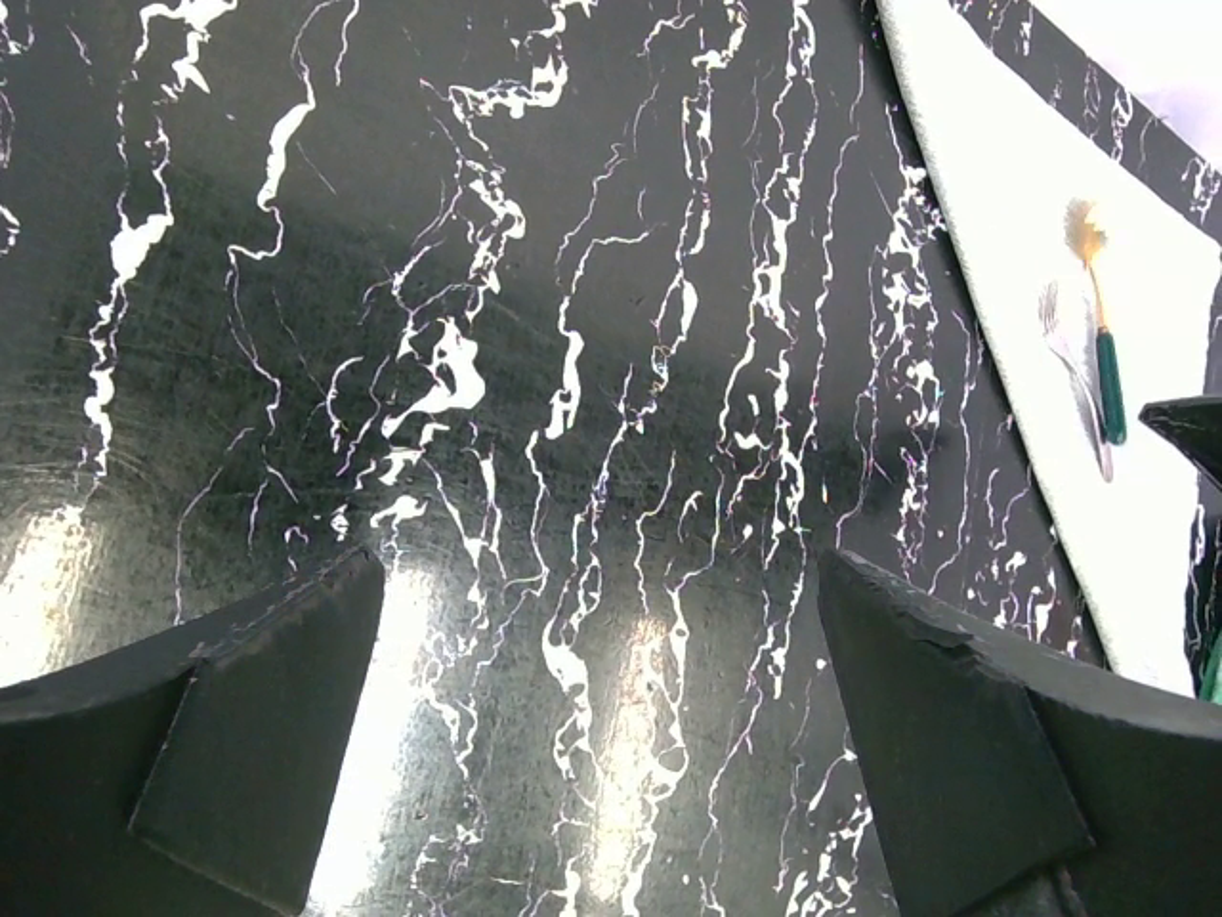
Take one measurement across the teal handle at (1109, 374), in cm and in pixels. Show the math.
Real span ≈ 8.7 cm
Endpoints: (1106, 330), (1115, 443)
Span in pixels = √((1115 − 1106)² + (443 − 330)²) = 113 px
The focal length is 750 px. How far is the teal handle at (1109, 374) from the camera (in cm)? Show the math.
Distance from the camera = focal length × real span / span in pixels = 750 × 8.7 / 113 = 57.7 cm
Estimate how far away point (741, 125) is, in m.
0.409
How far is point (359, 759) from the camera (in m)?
0.295
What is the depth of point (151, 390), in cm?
26.7
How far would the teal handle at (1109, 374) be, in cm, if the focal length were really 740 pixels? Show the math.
Distance from the camera = focal length × real span / span in pixels = 740 × 8.7 / 113 = 57.0 cm
